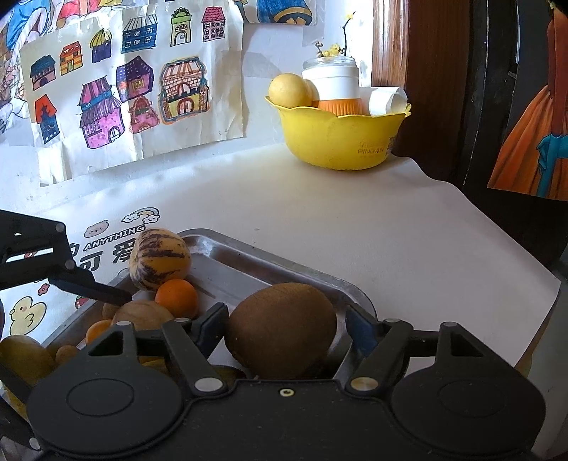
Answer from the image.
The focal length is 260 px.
**Question:** the surface at (312, 319) further than 5 cm from cam
**Answer:** Yep.

**Question:** Estimate depth: the surface at (372, 262). No need to be exact.
**Answer:** 23 cm.

**Question:** Checking: how far is the surface at (417, 320) from my camera right now? No need to be exact.
**Answer:** 18 cm.

**Question:** Tell me the distance between the camera and the surface at (342, 152). No need to be exact.
**Answer:** 33 cm.

**Question:** What is the Euclidean distance between the surface at (417, 320) and the surface at (88, 282)? No need to be exact.
**Answer:** 23 cm.

**Question:** Length of the straight line joining the surface at (212, 321) and the surface at (372, 262)? No need to be exact.
**Answer:** 16 cm.

